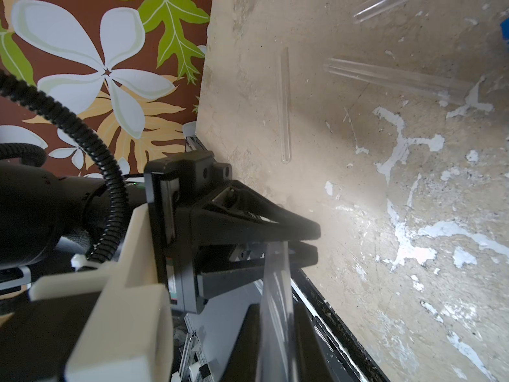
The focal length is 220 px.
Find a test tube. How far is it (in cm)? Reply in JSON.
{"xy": [447, 89], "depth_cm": 17.9}
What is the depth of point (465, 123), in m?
0.173
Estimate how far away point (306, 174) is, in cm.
30.7
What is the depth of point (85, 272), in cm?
7.8
